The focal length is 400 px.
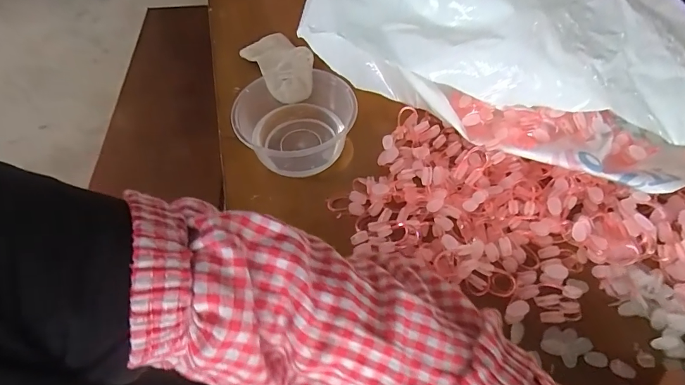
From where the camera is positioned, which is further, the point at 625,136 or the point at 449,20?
the point at 625,136

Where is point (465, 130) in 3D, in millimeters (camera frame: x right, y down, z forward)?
(120, -60, 392)

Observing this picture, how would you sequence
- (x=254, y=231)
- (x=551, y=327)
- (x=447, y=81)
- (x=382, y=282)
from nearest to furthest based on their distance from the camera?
(x=254, y=231) < (x=382, y=282) < (x=551, y=327) < (x=447, y=81)

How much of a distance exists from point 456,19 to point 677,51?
0.231 meters

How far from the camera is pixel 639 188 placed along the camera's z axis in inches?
13.80

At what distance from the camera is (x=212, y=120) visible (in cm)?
90.7

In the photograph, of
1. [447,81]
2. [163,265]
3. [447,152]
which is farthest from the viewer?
[447,152]

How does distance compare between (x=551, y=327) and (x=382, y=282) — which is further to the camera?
(x=551, y=327)

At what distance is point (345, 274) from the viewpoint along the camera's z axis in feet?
0.763

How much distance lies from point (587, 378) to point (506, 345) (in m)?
0.112

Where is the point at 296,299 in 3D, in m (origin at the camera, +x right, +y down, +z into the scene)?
(-0.024, 0.056, 0.210)

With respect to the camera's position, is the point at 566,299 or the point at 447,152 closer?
the point at 566,299

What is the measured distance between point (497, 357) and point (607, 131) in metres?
0.264

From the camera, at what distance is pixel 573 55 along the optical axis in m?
0.355

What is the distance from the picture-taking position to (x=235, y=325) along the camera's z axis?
18.4 cm

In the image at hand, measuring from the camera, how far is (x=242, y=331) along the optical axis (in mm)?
187

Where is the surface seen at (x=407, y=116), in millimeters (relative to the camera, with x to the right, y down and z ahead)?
(71, -82, 437)

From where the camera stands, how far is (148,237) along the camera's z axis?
0.179 m

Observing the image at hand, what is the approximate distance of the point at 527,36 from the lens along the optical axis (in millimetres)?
342

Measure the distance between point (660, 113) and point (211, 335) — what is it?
434 millimetres

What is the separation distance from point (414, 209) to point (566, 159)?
0.142 meters

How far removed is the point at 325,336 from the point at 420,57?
0.243m

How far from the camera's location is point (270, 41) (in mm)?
514
